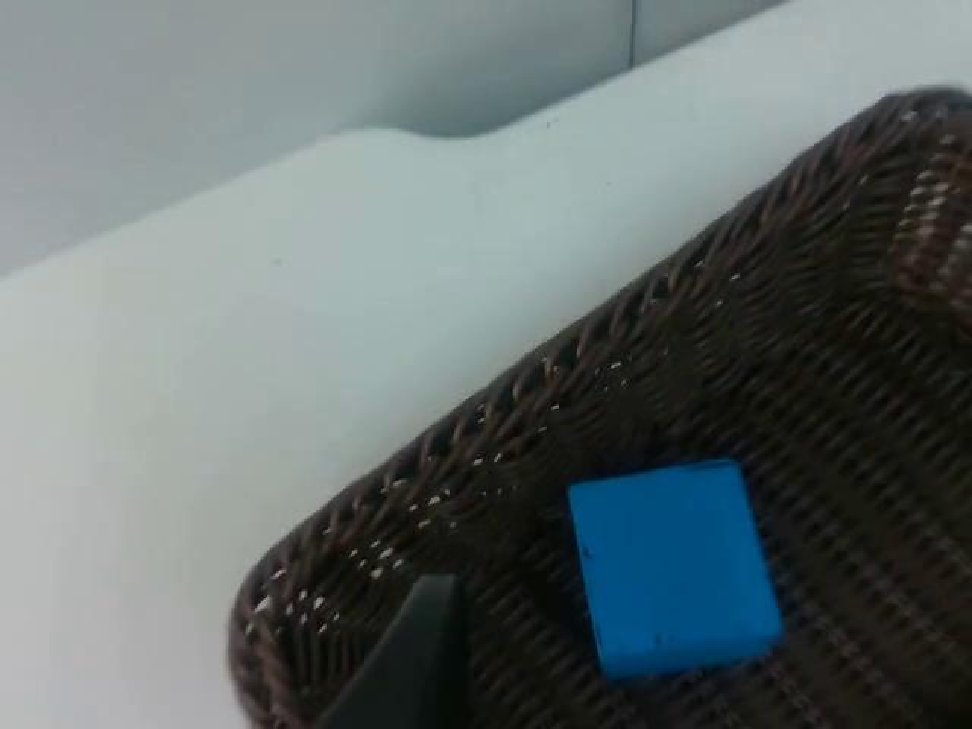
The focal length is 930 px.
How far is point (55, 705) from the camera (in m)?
0.331
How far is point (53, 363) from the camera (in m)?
0.373
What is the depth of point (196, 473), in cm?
35.3
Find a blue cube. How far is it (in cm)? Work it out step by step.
Location: (673, 568)
Edge pixels: (583, 587), (764, 553)
Apparent size = sqrt((764 - 583)^2 + (587 - 553)^2) = 184 px
Actual size: about 5.0 cm
Distance = focal length * actual size / apparent size = 930 * 5.0 / 184 = 25.3 cm
